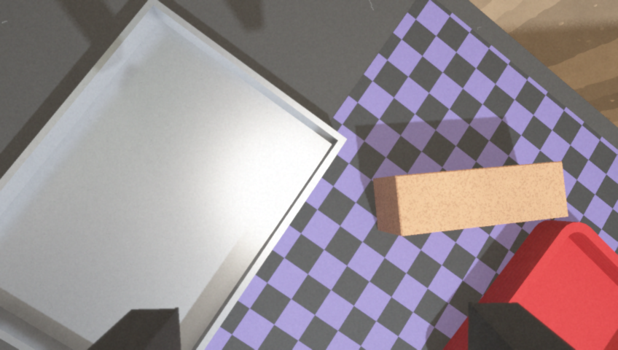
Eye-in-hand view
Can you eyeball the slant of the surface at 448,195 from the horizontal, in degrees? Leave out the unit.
0
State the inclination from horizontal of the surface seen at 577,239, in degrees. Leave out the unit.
89
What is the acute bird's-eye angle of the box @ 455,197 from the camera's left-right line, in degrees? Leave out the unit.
5
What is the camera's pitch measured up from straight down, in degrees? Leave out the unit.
11
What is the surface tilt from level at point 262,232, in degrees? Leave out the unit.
0
